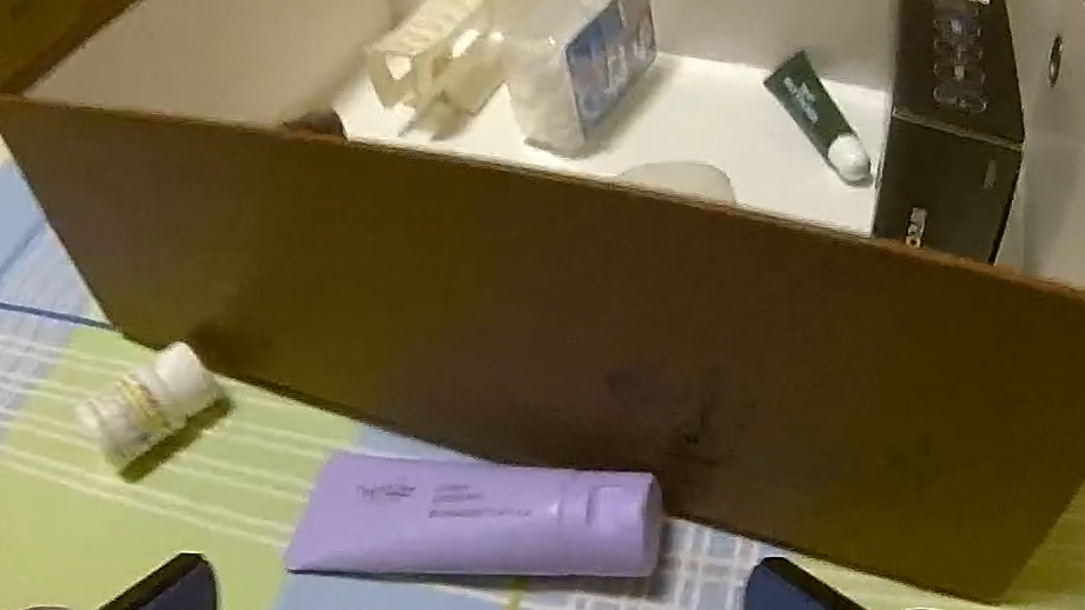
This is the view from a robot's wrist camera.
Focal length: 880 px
Input: How much jaw opening does the purple tube near (475, 516) require? Reply in plain English.
Output: To grasp the purple tube near (475, 516), the gripper must open about 1.3 inches.
Input: How much is the distance from the brown box near (601, 355) to the white clip near (434, 54)? Reply in plain English.
Output: distance from the brown box to the white clip is roughly 8.3 inches
Input: Please tell me whether the black carton or the white clip is farther from the camera. Reply in plain English.
Output: Checking the black carton against the white clip, the farther from the camera turns out to be the white clip.
Input: Looking at the picture, what's the actual width of the small white pill bottle? Reply in plain English.
Output: From the image, the width of the small white pill bottle is estimated at 1.1 inches.
Input: Which has the lower depth value, the small white pill bottle or the green tube near (813, 113)? Reply in plain English.
Output: Looking at the small white pill bottle and the green tube near (813, 113), what sits nearer the lens is the small white pill bottle.
Input: Given the purple tube near (475, 516) and the brown box, return the one farther from the camera. Reply in plain English.
Output: As for the purple tube near (475, 516) and the brown box, the farther away is the purple tube.
Input: please estimate depth for the tissue pack
Reply in plain English.
Output: From the lens, the tissue pack is about 13.7 inches away.
